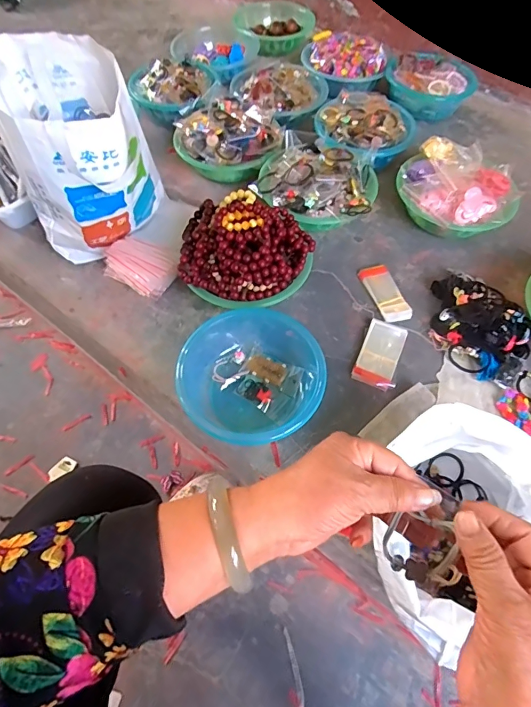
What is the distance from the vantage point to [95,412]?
89.2 centimetres

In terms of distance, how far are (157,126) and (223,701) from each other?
3.881 ft

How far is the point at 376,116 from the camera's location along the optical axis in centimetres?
91.1

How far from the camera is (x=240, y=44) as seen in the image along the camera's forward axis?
1.153 metres

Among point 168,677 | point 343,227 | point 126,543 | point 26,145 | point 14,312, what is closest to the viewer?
point 126,543

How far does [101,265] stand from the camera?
0.843 meters

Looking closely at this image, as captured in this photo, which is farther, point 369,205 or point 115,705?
point 369,205

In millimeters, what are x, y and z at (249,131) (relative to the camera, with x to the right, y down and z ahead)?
(-35, -475, 904)

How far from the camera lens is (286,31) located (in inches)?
50.33

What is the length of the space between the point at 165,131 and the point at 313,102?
37.1 cm

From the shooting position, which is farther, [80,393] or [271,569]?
[80,393]

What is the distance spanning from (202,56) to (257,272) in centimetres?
84.3

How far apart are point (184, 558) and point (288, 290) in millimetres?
539

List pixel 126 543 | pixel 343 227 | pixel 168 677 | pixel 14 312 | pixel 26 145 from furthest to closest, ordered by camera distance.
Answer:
1. pixel 14 312
2. pixel 343 227
3. pixel 168 677
4. pixel 26 145
5. pixel 126 543

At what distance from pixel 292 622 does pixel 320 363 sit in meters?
0.437

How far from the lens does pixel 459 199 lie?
805 millimetres

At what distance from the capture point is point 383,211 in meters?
0.924

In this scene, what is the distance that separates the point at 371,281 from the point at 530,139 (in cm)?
67.3

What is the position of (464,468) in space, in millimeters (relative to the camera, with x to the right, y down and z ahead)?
(300, 174, 637)

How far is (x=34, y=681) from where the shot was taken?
0.244m

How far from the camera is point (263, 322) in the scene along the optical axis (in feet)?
2.520

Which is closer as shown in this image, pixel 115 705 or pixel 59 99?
pixel 115 705

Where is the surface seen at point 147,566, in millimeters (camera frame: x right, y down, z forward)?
(-73, 133, 262)
